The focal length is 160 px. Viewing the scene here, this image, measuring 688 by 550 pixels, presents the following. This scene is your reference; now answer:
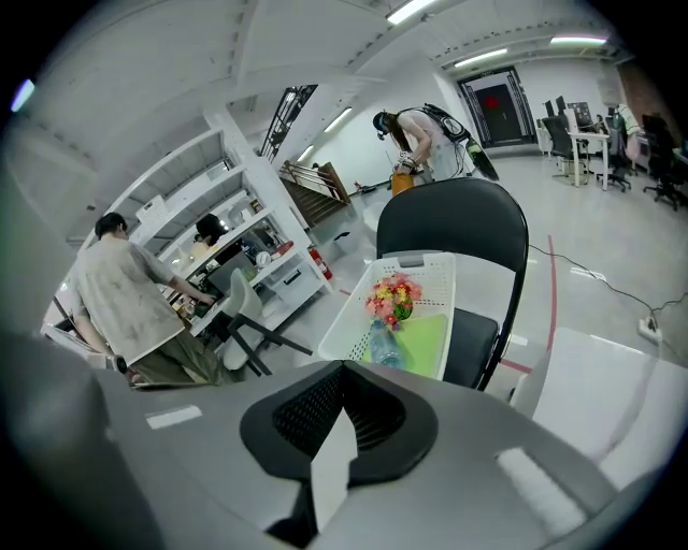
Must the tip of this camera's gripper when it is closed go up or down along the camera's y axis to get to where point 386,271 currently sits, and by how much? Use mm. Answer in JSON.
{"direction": "up", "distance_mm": 84}

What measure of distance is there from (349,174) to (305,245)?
429.1 centimetres

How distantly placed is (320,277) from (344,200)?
135.63 inches

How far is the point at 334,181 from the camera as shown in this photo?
3.907 metres

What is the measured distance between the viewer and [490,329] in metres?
0.366

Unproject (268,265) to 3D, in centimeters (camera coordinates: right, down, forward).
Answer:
(-65.7, -12.8, 133.0)

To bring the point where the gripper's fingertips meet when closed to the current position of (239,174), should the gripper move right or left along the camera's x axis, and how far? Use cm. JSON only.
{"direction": "left", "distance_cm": 86.3}

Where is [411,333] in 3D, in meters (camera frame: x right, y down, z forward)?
(0.158, 0.125, 0.359)

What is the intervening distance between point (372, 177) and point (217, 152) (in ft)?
14.033

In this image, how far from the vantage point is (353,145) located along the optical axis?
156.30 inches

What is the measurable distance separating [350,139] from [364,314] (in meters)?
5.417

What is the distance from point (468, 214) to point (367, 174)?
515.6 centimetres

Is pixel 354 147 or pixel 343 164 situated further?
pixel 343 164

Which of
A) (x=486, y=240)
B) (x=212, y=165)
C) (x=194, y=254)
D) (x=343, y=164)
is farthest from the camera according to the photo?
(x=343, y=164)

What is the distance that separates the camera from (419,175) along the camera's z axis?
10.927ft

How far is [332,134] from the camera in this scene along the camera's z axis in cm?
404.2

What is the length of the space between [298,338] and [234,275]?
0.761 metres

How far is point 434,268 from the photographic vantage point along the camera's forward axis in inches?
16.76

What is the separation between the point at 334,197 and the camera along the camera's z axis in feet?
14.771

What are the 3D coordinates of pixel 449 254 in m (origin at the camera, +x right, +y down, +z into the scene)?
(0.275, -0.069, 0.378)

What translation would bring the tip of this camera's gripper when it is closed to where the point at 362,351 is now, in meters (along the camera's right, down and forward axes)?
(0.061, 0.153, 0.341)

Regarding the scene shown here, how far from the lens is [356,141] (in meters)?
3.810

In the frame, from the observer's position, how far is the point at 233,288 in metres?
1.036

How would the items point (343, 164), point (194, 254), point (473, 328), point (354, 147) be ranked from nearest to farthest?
point (473, 328) < point (194, 254) < point (354, 147) < point (343, 164)

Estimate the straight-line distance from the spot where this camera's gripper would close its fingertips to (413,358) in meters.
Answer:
0.276

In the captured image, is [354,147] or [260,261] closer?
[260,261]
